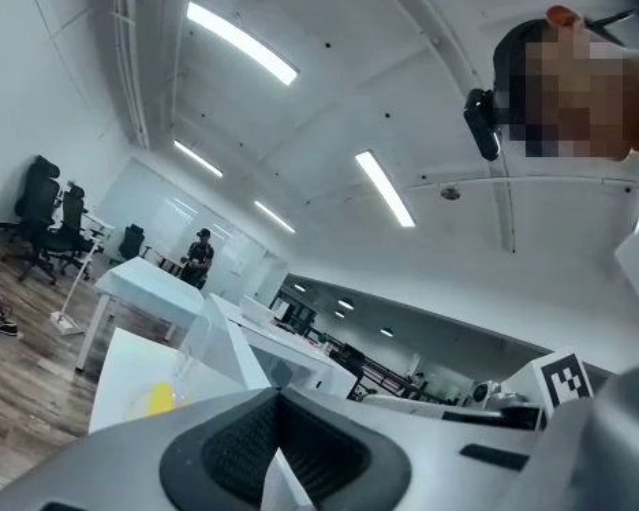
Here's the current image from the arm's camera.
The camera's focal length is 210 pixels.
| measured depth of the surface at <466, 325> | 2.7 meters |
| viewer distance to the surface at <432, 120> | 2.2 meters |
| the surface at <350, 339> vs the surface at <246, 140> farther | The surface at <350, 339> |
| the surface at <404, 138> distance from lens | 2.7 meters |
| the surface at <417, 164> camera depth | 2.9 meters |
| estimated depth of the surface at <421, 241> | 3.9 meters |
